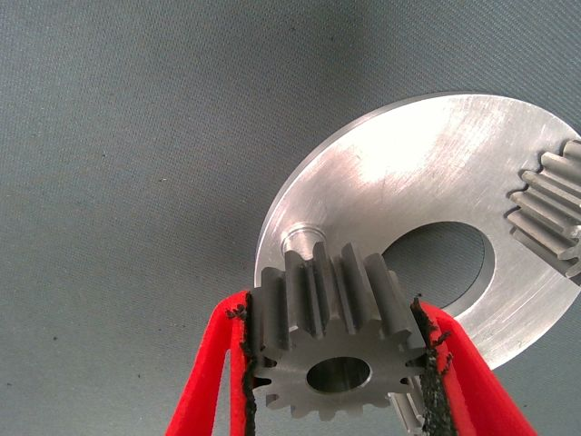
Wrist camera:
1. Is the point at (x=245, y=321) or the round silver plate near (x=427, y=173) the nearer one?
The point at (x=245, y=321) is the nearer one.
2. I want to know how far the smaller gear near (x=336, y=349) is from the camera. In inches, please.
About 3.0 inches.
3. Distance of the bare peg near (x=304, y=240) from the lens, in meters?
Its depth is about 0.120 meters.
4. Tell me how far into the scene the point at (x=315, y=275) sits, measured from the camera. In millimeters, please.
Roughly 84 millimeters from the viewpoint.
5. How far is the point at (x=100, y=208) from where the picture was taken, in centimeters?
12.5 centimeters from the camera.
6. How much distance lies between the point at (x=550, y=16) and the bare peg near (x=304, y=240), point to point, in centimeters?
It comes to 10.5 centimeters.
